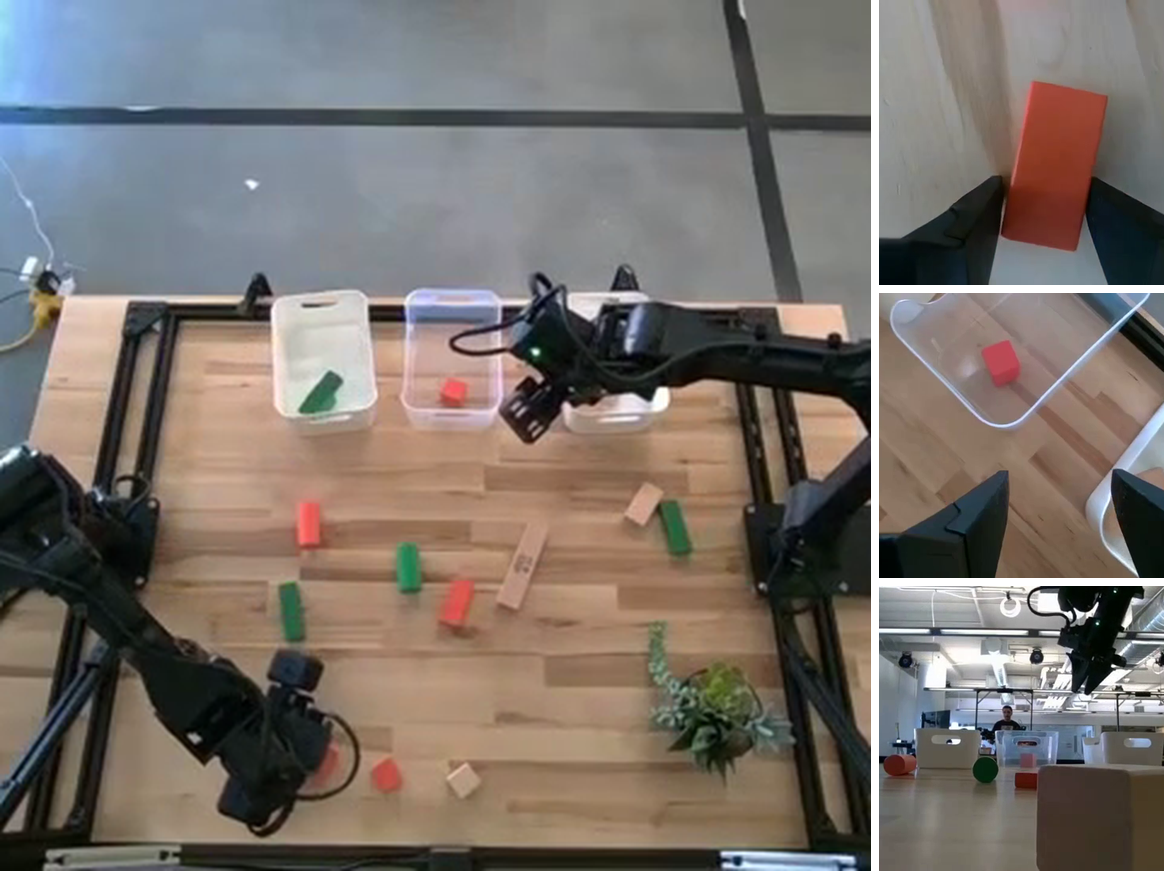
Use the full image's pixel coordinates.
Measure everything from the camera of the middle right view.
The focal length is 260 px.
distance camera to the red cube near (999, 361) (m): 0.253
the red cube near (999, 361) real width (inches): 1.2
